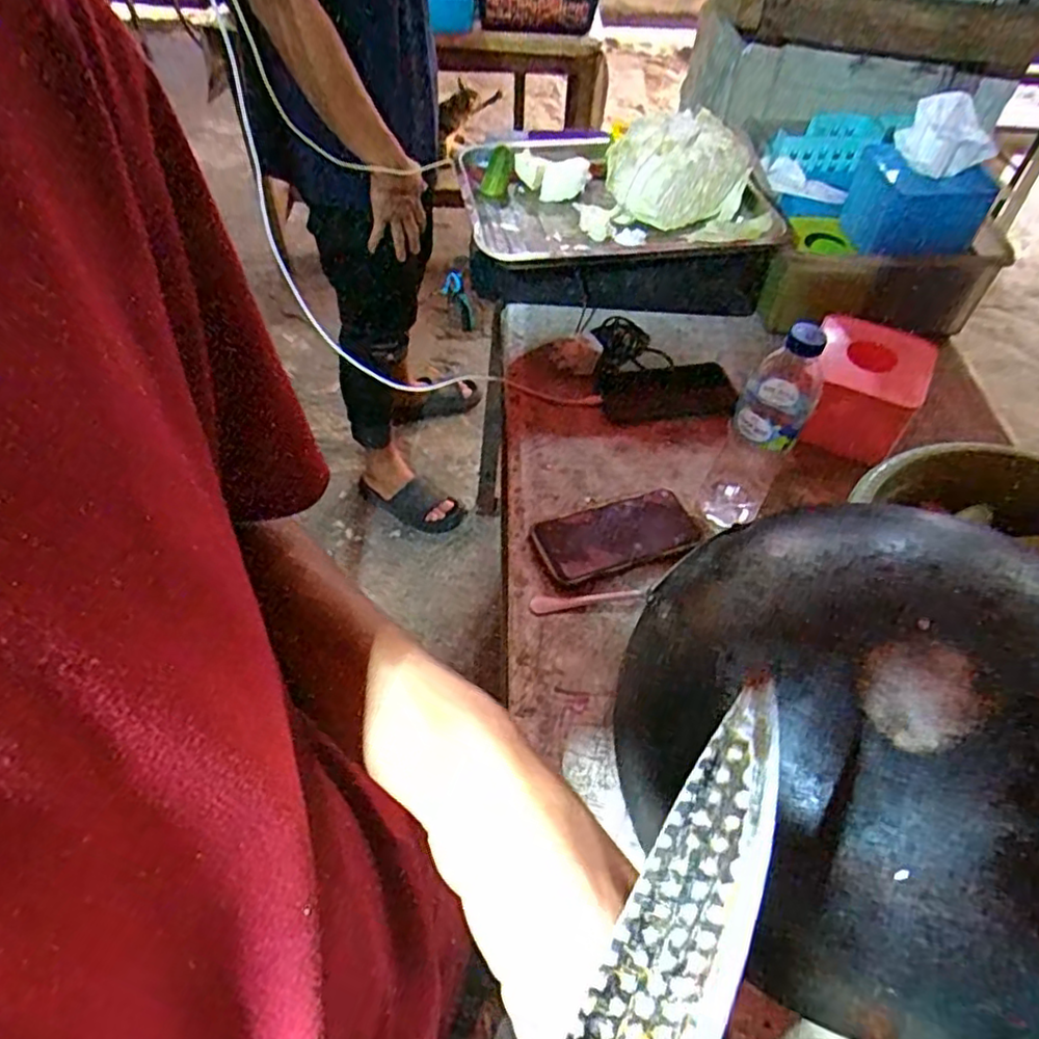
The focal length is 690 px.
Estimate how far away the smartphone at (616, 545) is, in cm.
69.5
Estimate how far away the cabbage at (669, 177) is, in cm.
87.6
